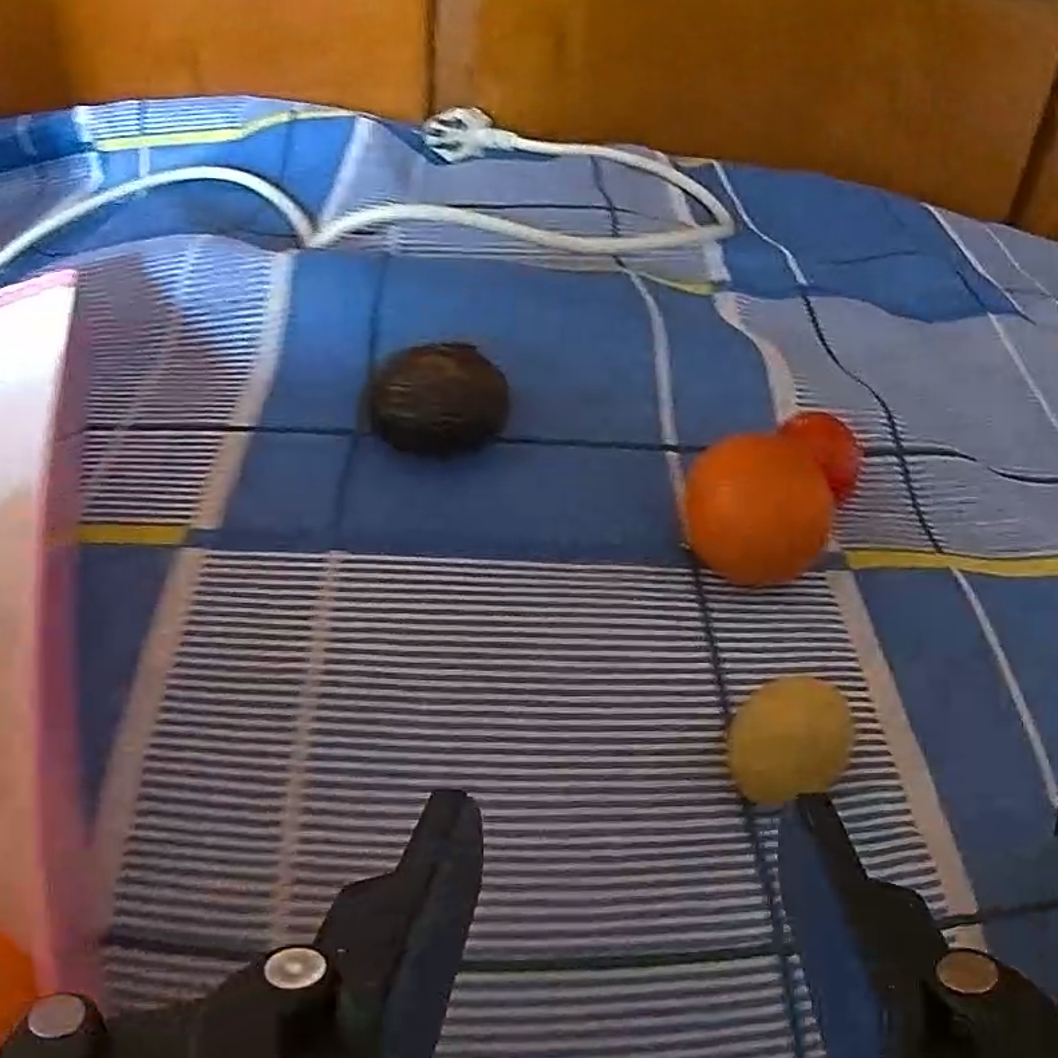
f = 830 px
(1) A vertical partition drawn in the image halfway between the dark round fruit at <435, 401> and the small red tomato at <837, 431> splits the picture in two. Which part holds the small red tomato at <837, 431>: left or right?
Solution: Right.
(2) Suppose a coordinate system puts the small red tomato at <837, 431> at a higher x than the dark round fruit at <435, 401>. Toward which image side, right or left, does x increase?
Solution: Right.
